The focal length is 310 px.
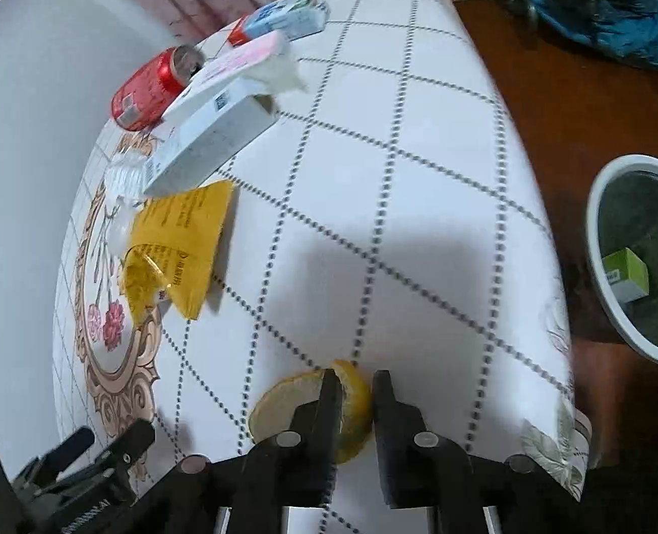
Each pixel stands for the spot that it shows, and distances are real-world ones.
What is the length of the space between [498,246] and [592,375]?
501 millimetres

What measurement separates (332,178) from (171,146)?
0.394ft

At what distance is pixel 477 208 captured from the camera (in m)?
0.123

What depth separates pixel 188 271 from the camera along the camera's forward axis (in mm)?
148

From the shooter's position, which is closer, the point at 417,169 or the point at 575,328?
the point at 417,169

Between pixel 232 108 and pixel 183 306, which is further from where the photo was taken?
pixel 232 108

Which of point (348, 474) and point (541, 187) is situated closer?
point (348, 474)

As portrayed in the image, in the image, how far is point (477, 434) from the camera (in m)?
0.099

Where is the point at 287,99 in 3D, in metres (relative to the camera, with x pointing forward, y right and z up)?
(0.194, -0.031, 0.118)

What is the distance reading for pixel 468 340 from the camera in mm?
111

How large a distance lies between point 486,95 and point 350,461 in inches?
7.82

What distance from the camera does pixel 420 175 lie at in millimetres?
139

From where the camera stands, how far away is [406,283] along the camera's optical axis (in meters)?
0.128

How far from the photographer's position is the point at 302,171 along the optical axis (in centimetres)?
16.8

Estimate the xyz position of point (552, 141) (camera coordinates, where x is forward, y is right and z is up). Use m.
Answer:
(0.498, 0.468, 0.289)

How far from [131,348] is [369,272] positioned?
0.642ft

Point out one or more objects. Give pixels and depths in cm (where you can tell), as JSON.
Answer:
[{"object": "green box", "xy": [629, 274]}, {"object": "trash bin", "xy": [605, 199]}, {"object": "yellow peel", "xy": [359, 404], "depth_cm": 10.6}]

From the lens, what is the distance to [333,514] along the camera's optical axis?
0.368 feet
